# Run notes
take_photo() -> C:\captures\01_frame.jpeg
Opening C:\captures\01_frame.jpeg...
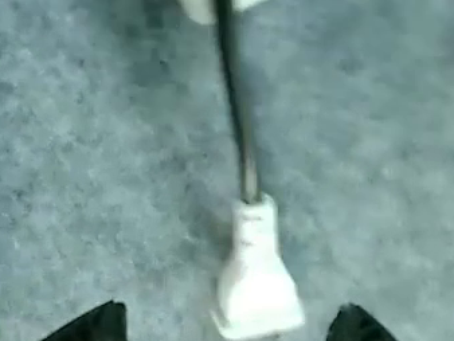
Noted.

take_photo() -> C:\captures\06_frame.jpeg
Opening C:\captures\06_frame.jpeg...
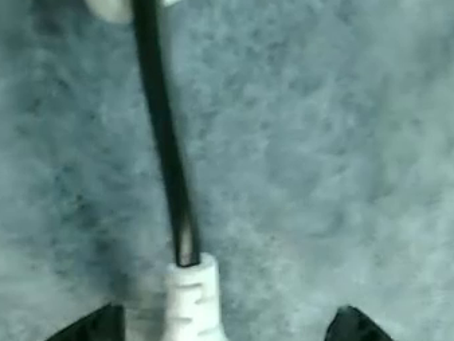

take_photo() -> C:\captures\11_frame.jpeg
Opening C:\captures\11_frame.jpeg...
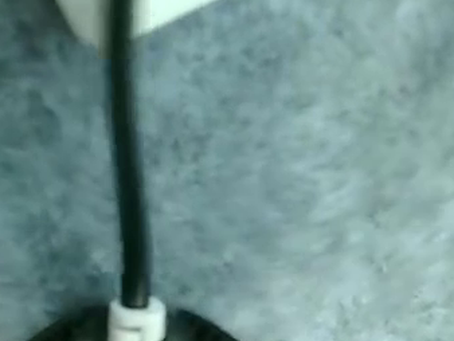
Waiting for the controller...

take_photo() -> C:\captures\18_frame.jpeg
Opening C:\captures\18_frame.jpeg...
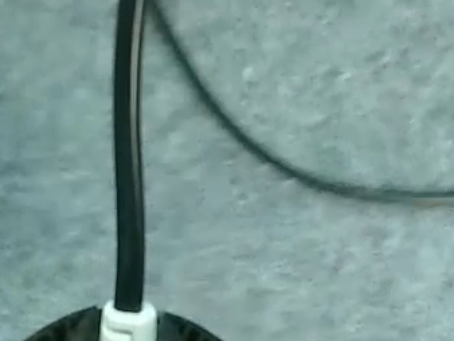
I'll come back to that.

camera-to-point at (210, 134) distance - 182 millimetres
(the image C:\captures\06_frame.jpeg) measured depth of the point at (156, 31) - 93 millimetres
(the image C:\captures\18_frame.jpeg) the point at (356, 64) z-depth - 179 millimetres
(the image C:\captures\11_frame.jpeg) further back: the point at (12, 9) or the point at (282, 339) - The point at (282, 339)
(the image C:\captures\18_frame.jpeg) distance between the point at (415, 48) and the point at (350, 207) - 48 millimetres
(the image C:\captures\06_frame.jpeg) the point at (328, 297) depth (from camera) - 134 millimetres
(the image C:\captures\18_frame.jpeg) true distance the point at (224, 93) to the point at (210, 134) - 13 millimetres
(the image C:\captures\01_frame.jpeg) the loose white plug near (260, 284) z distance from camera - 159 millimetres
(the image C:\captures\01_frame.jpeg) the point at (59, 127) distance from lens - 151 millimetres
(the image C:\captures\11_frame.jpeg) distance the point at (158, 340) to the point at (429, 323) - 65 millimetres
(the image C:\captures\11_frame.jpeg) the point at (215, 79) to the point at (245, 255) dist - 35 millimetres
